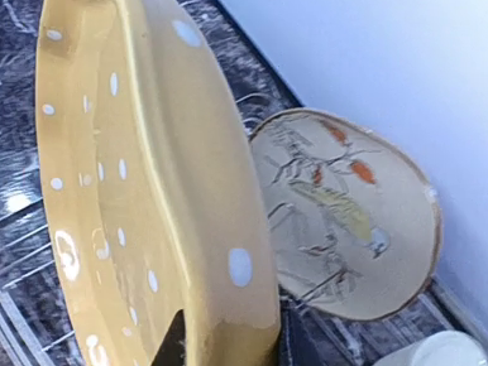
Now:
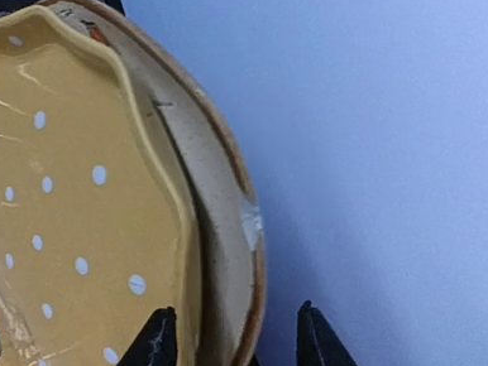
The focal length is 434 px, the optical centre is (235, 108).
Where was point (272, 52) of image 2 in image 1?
[391, 71]
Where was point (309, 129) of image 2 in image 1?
[427, 115]
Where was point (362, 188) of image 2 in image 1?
[468, 144]
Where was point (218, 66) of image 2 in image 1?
[355, 85]
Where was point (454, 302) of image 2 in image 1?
out of view
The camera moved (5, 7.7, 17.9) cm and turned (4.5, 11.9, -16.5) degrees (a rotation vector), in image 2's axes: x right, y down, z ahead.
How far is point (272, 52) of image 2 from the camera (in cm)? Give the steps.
Same point in image 1: (391, 71)
Lens distortion: too large to triangulate
Depth by eye: about 33.0 cm
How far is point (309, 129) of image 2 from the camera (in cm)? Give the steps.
Same point in image 1: (427, 115)
Lens distortion: too large to triangulate
Depth by eye: about 30.5 cm
